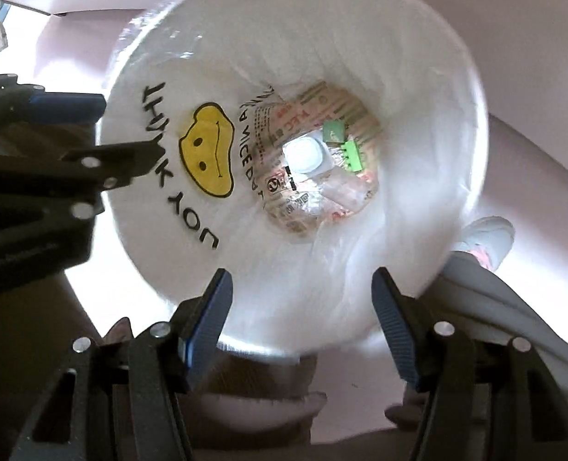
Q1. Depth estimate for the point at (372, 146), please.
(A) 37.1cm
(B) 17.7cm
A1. A

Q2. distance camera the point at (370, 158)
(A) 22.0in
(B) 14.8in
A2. B

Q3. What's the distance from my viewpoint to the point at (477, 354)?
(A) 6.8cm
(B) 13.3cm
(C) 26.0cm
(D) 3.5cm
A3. A

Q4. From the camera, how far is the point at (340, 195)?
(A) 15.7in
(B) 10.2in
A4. A

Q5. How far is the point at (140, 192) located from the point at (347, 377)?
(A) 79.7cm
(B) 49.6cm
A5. B

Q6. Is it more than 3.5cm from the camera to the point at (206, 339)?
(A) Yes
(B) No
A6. A

